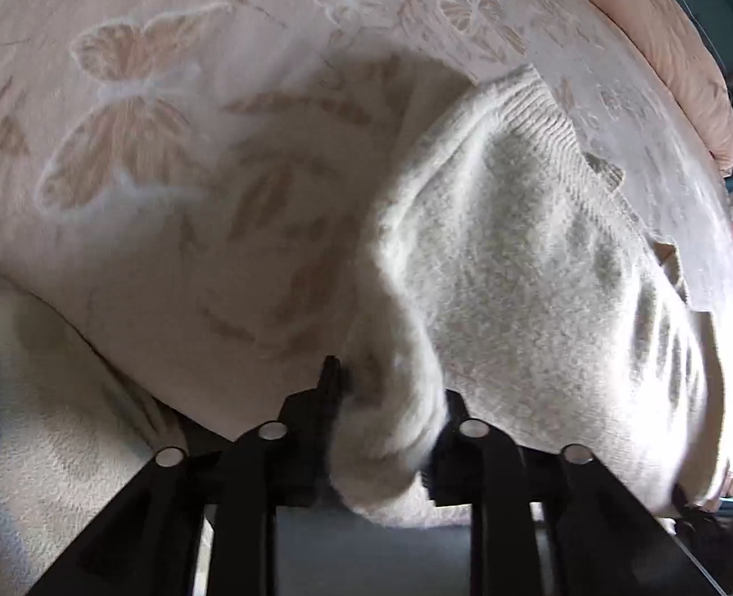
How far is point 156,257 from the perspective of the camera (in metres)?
0.12

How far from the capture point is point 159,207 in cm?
12.0

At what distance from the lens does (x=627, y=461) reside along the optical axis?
173 mm

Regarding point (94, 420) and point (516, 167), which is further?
point (516, 167)

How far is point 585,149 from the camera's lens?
0.25 metres

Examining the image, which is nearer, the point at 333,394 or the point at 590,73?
the point at 333,394

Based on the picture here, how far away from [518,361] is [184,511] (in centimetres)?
14.8

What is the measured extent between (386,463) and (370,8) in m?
0.27

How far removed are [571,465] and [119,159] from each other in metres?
0.19

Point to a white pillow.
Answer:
(22,445)

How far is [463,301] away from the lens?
150 millimetres

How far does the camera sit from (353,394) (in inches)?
4.22

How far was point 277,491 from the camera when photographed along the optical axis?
0.07 m

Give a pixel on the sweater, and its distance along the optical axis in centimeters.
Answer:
(514, 269), 15.8 centimeters

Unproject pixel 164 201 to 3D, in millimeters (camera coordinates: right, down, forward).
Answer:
(-83, -38, 121)

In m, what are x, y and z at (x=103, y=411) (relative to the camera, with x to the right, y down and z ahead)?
(-0.101, 0.045, 0.100)

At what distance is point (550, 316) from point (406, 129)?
4.79 inches

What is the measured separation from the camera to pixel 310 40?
158 millimetres

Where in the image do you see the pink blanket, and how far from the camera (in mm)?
(147, 133), 119 mm
